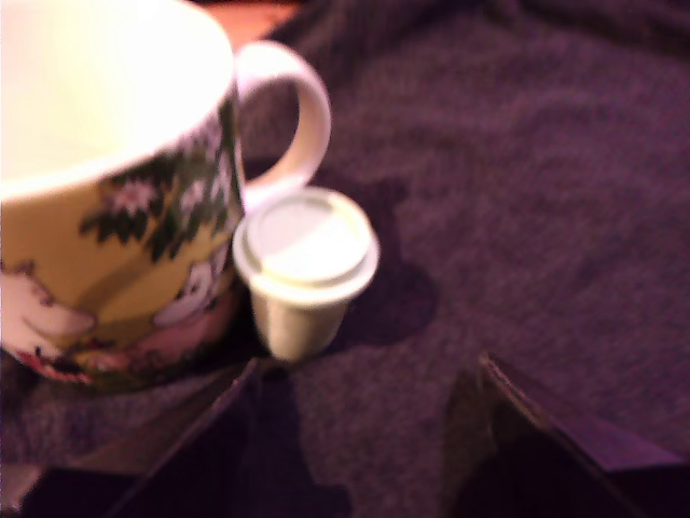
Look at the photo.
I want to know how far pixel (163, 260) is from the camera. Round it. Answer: It's about 11 cm away.
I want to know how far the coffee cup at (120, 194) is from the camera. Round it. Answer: It's about 9 cm away.
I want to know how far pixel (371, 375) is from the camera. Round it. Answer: It's about 14 cm away.
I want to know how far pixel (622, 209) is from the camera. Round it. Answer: It's about 19 cm away.
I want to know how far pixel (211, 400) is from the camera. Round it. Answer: It's about 10 cm away.
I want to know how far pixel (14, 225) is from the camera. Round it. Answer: It's about 8 cm away.
